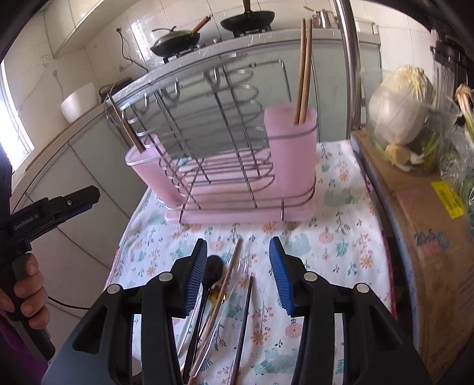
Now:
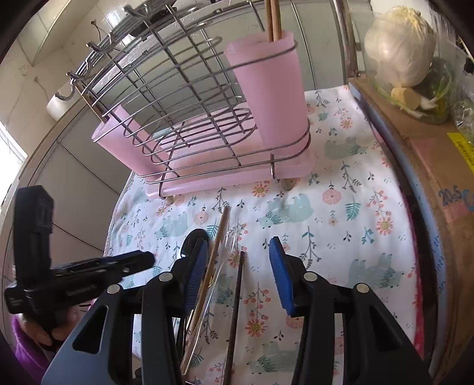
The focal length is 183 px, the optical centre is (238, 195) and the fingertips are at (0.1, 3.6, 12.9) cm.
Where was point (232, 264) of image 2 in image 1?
[242, 286]
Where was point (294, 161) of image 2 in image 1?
[300, 208]
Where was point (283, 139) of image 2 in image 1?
[295, 191]
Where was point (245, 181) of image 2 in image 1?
[258, 220]
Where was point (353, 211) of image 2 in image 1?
[342, 249]
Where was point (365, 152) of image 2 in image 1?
[356, 202]
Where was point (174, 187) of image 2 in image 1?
[194, 216]
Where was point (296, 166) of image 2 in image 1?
[300, 211]
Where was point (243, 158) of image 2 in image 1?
[259, 202]
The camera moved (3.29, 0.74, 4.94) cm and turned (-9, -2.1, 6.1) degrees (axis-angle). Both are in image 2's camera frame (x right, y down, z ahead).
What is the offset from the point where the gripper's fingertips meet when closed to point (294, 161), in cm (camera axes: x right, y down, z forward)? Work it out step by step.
In image 1: (300, 208)
Lens distortion: small
With the camera's turn undone = (300, 208) rotated by (9, 2.1, -6.1) degrees = (307, 172)
Shift in x = 307 - 294 = 13 px
Pixels from centre = 307 - 238 = 69 px
Depth = (focal length * move right - pixels from centre * move ahead) / shift = (183 * 3.29 - 69 * 4.94) / 13 = (602.07 - 340.86) / 13 = 261.21 / 13 = 20.1 cm
Right of the camera: about 6.5 cm
Down from the camera: about -3.9 cm
From the fingertips = (right, down, depth) - fingertips = (6.5, -3.9, 20.1) - (0.1, 3.6, 12.9) = (6.4, -7.5, 7.2) cm
Would closing now pinch that exact spot? no
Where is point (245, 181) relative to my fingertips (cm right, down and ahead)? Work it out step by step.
In image 1: (258, 220)
Lens distortion: small
With the camera's turn undone = (258, 220) rotated by (9, 2.1, -6.1) degrees = (266, 189)
Shift in x = 266 - 245 = 21 px
Pixels from centre = 266 - 238 = 28 px
Depth = (focal length * move right - pixels from centre * move ahead) / shift = (183 * 3.29 - 28 * 4.94) / 21 = (602.07 - 138.32) / 21 = 463.75 / 21 = 22.1 cm
Right of the camera = (x - centre x) * depth / focal length = (245 - 238) * 22.1 / 183 = 0.8 cm
Down from the camera = (y - centre y) * depth / focal length = (181 - 195) * 22.1 / 183 = -1.7 cm
From the fingertips = (right, down, depth) - fingertips = (0.8, -1.7, 22.1) - (0.1, 3.6, 12.9) = (0.7, -5.3, 9.2) cm
Would closing now pinch that exact spot? no
